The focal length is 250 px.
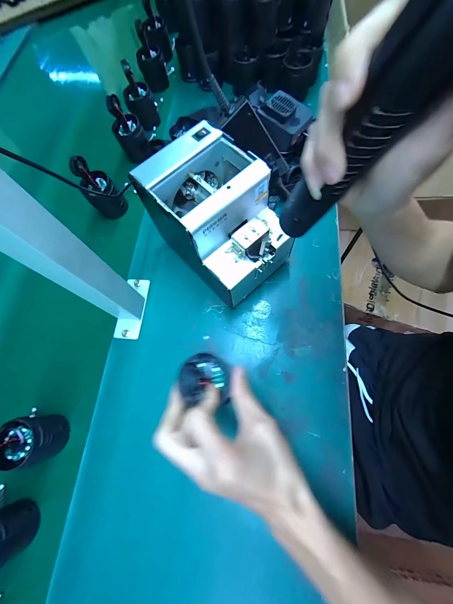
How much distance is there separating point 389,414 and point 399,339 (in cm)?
14.2

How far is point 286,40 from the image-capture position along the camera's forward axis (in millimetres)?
505

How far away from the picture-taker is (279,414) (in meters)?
0.335

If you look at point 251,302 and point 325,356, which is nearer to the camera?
point 325,356

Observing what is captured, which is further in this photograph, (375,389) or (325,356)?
(375,389)

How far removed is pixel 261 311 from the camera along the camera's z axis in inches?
15.03

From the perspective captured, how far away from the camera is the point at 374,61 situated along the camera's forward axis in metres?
0.121

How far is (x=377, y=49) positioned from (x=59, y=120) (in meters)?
1.122

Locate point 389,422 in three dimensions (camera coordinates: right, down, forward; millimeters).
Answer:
(267, 198, 409)

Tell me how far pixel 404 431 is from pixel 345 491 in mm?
171

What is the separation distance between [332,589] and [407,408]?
29.2 centimetres

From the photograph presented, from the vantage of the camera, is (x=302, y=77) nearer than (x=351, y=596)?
No

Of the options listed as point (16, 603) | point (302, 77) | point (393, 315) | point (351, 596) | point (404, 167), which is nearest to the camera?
point (404, 167)

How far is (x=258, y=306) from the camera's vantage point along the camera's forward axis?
1.260 feet

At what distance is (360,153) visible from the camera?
0.499 feet

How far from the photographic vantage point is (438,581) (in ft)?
2.011

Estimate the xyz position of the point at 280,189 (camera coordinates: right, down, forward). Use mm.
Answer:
(90, -188, 417)

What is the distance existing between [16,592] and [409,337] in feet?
2.261

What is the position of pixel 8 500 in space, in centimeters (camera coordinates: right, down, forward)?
(-28.4, 25.8, 32.6)

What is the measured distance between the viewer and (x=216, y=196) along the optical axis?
0.928 feet

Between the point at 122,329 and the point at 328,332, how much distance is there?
1.009 ft

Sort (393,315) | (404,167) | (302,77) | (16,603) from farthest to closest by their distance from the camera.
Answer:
(393,315) > (302,77) > (16,603) > (404,167)

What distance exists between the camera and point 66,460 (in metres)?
0.383
